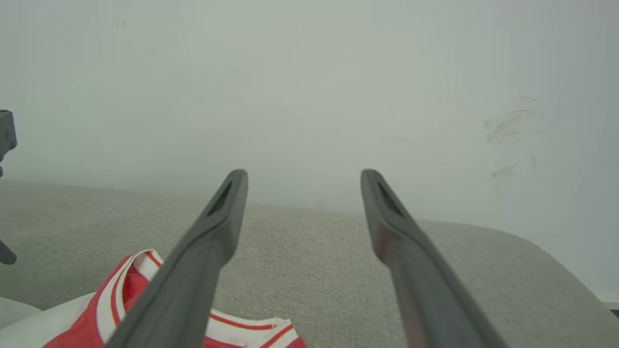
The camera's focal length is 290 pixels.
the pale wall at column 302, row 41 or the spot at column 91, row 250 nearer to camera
the spot at column 91, row 250
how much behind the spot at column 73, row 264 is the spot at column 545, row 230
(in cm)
33.4 cm
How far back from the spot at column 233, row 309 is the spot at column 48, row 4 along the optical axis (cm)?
24.7 cm
